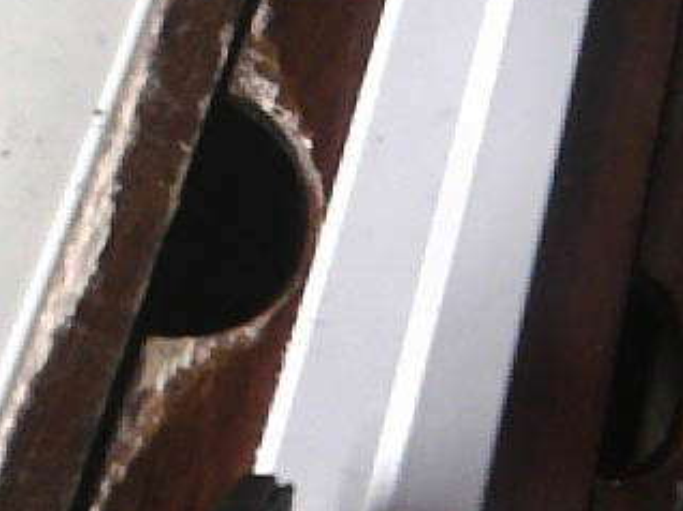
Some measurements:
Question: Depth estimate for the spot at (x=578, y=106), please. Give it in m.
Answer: I'd say 0.182m.

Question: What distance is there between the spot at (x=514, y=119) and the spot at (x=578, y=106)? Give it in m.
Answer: Best guess: 0.035m.

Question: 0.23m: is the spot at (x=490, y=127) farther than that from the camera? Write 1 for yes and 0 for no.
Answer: 0

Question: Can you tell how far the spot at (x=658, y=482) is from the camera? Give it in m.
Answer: That's 0.178m.

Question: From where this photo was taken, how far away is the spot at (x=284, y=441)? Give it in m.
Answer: Roughly 0.151m.

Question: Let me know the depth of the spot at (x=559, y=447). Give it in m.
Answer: It's roughly 0.172m from the lens.

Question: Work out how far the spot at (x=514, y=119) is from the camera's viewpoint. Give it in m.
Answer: 0.151m or so.

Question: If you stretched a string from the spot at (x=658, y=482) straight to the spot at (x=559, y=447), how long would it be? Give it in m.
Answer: Best guess: 0.021m.

